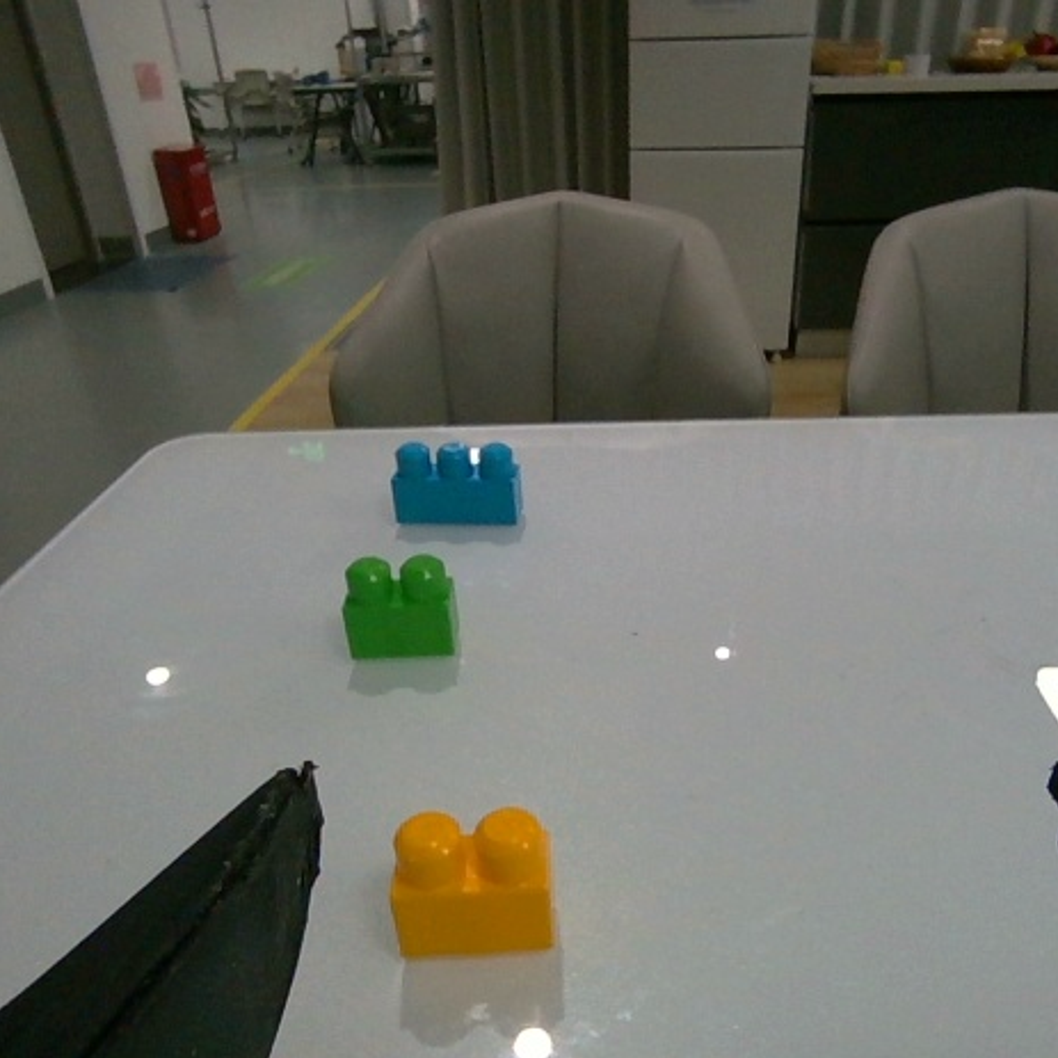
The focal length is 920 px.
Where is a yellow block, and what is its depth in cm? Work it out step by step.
Position in the image: (474, 880)
Edges: (392, 887), (552, 878)
Apparent size = √((552 − 392)² + (887 − 878)²) = 160 px
Physical size ≈ 6.3 cm
Distance = focal length × physical size ÷ apparent size = 920 × 6.3 ÷ 160 = 36.2 cm
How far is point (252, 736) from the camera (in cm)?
50.3
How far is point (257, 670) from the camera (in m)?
0.555
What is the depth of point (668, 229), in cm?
99.6
